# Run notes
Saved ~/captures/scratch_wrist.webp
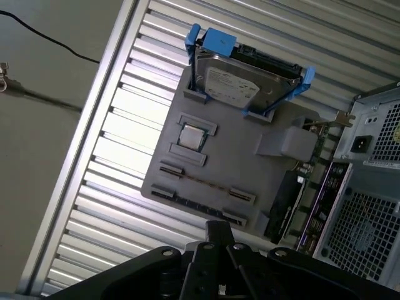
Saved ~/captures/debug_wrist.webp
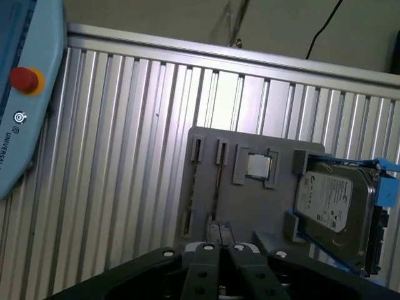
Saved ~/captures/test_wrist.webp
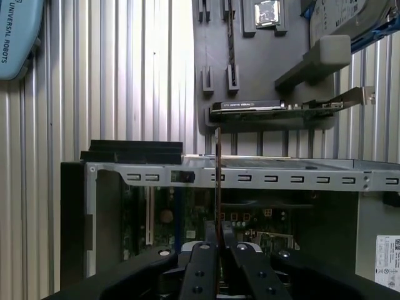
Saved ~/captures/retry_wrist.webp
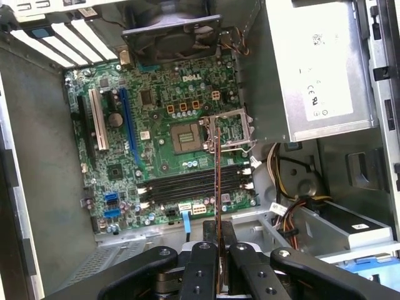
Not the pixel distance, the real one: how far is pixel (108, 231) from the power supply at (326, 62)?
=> The Euclidean distance from pixel (108, 231) to the power supply at (326, 62) measures 13.6 inches.
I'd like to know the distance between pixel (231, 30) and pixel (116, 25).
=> A straight line from pixel (231, 30) to pixel (116, 25) would be 5.1 inches long.
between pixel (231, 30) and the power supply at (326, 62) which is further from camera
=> Given pixel (231, 30) and the power supply at (326, 62), the farther one from the lens is pixel (231, 30).
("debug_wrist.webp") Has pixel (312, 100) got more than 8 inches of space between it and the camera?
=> Yes.
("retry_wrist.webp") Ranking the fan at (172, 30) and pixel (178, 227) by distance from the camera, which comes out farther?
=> Looking at the fan at (172, 30) and pixel (178, 227), the one further back is pixel (178, 227).
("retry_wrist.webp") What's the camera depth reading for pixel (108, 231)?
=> From the look of it, pixel (108, 231) is 14.1 inches from the camera.
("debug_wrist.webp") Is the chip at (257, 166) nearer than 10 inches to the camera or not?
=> No.
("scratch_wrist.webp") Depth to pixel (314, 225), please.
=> From where the picture was taken, pixel (314, 225) is about 13.7 inches away.
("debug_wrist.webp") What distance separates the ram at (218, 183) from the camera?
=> The ram at (218, 183) appears at a camera distance of 14.2 inches.
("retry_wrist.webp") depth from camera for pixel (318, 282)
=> Relative to the camera, pixel (318, 282) sits at a depth of 3.6 inches.
